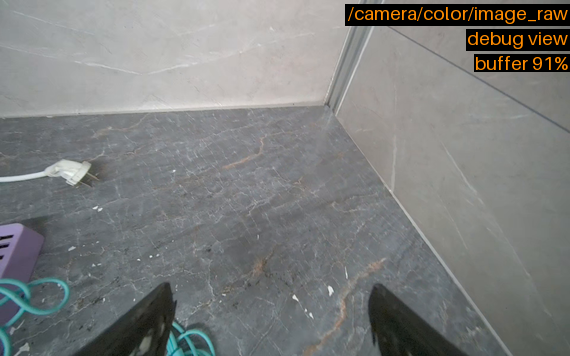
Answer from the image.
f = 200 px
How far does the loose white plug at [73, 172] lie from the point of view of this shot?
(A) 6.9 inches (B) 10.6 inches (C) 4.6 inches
B
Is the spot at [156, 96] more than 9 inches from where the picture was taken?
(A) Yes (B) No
A
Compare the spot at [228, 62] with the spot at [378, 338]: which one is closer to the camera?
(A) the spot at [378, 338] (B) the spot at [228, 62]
A
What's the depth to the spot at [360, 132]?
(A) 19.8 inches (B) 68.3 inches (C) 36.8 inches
A
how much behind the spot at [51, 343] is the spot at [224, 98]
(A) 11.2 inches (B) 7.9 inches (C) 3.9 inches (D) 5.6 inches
A
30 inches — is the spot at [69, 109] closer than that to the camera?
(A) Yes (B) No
A
